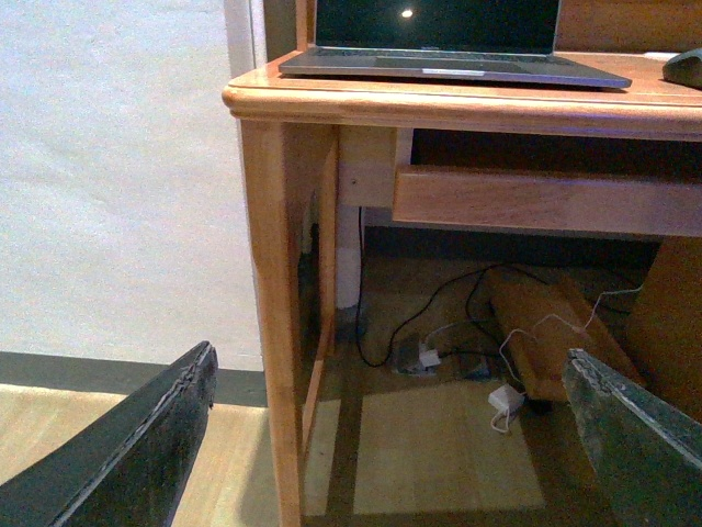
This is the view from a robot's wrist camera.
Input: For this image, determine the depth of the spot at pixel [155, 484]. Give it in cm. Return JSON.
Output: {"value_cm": 8}
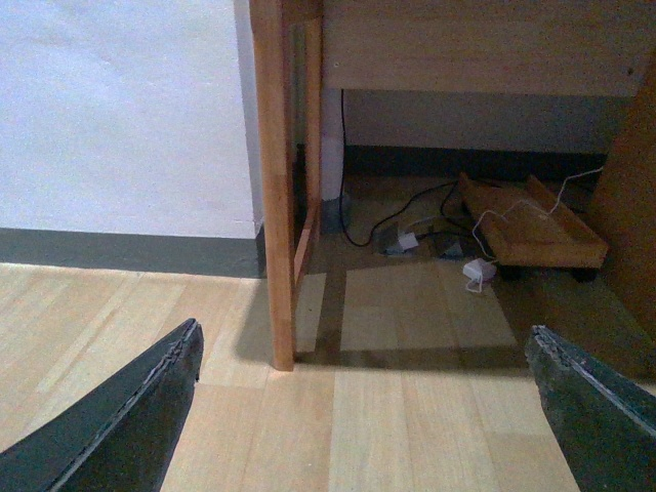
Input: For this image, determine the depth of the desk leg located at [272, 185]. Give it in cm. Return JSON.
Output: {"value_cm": 56}
